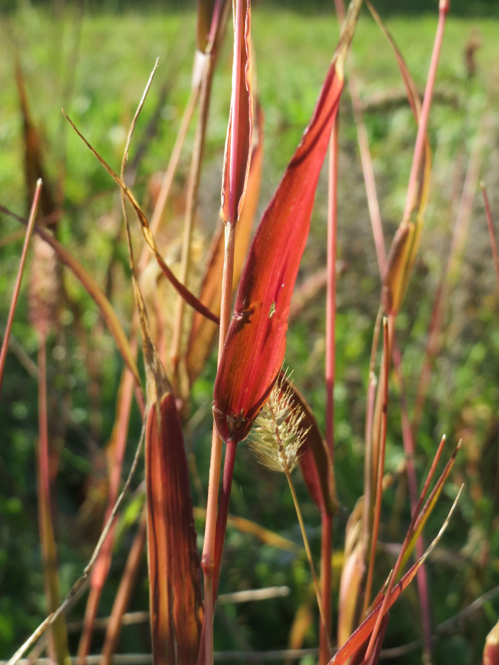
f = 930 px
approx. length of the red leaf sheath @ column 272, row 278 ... 83 mm
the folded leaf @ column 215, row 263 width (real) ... 10 mm
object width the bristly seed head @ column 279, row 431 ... 13 mm
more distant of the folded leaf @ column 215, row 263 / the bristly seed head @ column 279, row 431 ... the folded leaf
